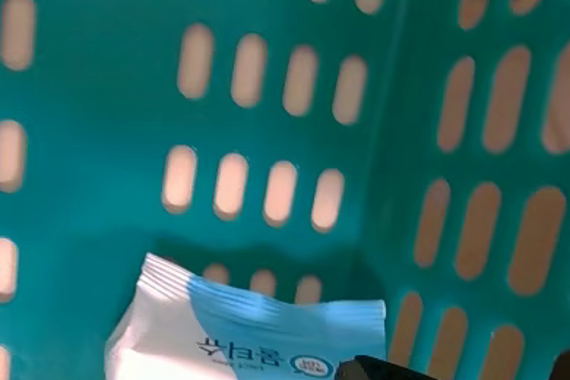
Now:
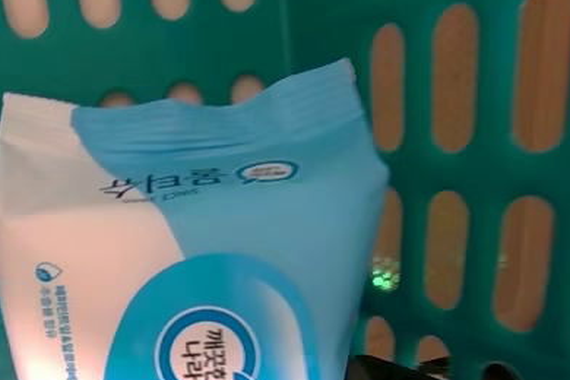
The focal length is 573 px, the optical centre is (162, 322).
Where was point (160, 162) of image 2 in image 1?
[240, 333]
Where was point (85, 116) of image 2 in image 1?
[197, 284]
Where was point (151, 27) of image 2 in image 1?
[258, 227]
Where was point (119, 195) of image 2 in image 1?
[209, 353]
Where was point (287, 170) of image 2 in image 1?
[324, 369]
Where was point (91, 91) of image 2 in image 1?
[203, 258]
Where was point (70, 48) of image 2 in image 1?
[198, 227]
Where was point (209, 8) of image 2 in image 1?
[301, 223]
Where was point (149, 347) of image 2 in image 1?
out of view
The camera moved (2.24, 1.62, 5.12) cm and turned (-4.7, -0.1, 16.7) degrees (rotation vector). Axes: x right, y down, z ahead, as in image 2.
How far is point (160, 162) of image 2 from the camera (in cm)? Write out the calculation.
Match in image 1: (240, 333)
Lens distortion: small
Without the rotation = (240, 333) rotated by (4.7, 0.1, -16.7) degrees = (234, 263)
Disparity in y = 263 − 162 = 101 px
Pixels from centre = 263 − 322 = -59 px
Depth = (focal length × move down − pixels from centre × move ahead) / disparity = (573 × 1.62 − (-59) × 5.12) / 101 = (928.26 − (-302.08)) / 101 = 1230.34 / 101 = 12.2 cm
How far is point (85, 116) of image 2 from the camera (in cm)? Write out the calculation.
Match in image 1: (197, 284)
Lens distortion: small
Without the rotation = (197, 284) rotated by (4.7, 0.1, -16.7) degrees = (179, 228)
Disparity in y = 228 − 116 = 112 px
Pixels from centre = 228 − 322 = -94 px
Depth = (focal length × move down − pixels from centre × move ahead) / disparity = (573 × 1.62 − (-94) × 5.12) / 112 = (928.26 − (-481.28)) / 112 = 1409.54 / 112 = 12.6 cm
